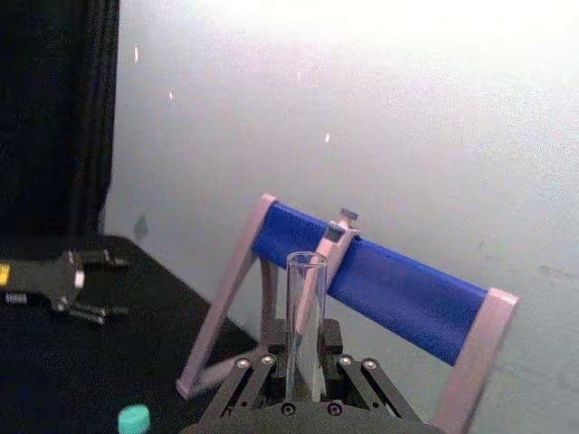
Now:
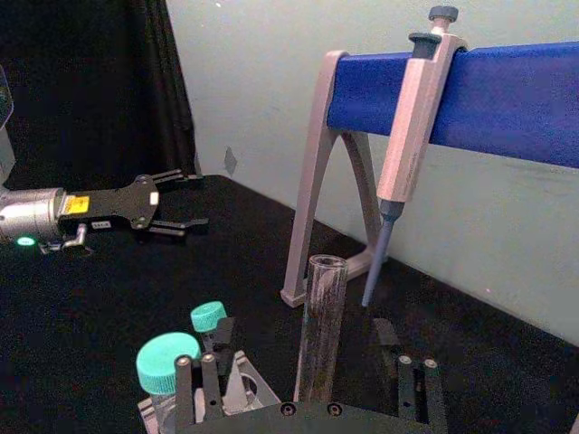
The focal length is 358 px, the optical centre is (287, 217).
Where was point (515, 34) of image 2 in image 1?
[389, 222]
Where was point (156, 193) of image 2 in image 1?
[81, 274]
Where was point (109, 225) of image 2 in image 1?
[24, 299]
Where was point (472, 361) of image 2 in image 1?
out of view
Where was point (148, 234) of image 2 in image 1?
[66, 317]
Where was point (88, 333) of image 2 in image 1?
out of view
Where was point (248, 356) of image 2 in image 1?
out of view
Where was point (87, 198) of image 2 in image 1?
[7, 267]
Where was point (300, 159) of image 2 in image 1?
[213, 250]
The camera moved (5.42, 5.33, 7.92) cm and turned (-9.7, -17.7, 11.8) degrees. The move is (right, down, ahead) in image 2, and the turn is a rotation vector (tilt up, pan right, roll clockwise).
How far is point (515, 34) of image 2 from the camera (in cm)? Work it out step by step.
In image 1: (389, 222)
Lens distortion: small
With the camera's turn undone = (389, 222) rotated by (9.7, 17.7, -11.8) degrees = (519, 119)
Parallax in y = 119 - 34 = 85 px
Pixels from centre = 119 - 217 = -98 px
Depth = (focal length * move down - pixels from centre * move ahead) / parallax = (358 * 5.33 - (-98) * 7.92) / 85 = (1908.14 - (-776.16)) / 85 = 2684.3 / 85 = 31.6 cm
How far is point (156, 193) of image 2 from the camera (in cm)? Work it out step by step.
In image 1: (81, 274)
Lens distortion: small
With the camera's turn undone = (81, 274) rotated by (9.7, 17.7, -11.8) degrees = (219, 235)
Parallax in x = 219 - 156 = 63 px
Pixels from centre = 219 - 287 = -68 px
Depth = (focal length * move right - pixels from centre * move ahead) / parallax = (358 * 5.42 - (-68) * 7.92) / 63 = (1940.36 - (-538.56)) / 63 = 2478.92 / 63 = 39.3 cm
